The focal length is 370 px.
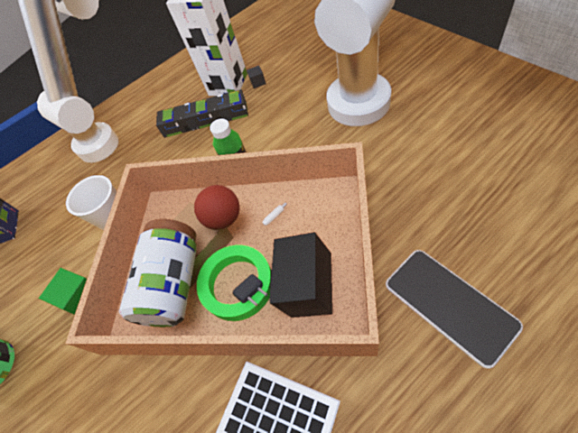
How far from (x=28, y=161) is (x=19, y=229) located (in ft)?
0.603

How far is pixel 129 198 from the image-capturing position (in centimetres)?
62.2

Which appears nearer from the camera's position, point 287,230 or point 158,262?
point 158,262

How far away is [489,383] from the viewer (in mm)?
436

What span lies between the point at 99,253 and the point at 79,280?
0.177 feet

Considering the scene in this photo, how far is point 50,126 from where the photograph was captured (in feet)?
6.046

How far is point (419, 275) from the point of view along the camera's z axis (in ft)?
1.673

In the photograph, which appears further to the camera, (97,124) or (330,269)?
(97,124)

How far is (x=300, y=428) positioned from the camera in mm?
435

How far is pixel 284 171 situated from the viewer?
62.1 cm

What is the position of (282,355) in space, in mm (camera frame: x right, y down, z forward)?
(-9, 188, 495)

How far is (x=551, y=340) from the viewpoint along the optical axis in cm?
44.8

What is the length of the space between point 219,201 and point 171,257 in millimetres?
100

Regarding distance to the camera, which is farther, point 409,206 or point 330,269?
point 409,206

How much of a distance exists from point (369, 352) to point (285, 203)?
0.267 meters

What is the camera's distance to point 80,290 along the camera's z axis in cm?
55.6

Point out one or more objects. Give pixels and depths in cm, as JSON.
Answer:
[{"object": "phone", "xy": [454, 308], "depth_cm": 47.9}, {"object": "box", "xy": [302, 276], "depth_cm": 46.4}, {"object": "charger", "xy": [248, 290], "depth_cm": 50.5}, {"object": "cup", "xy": [92, 198], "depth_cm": 64.5}]

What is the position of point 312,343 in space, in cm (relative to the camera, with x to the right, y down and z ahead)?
(2.8, 14.6, 42.4)
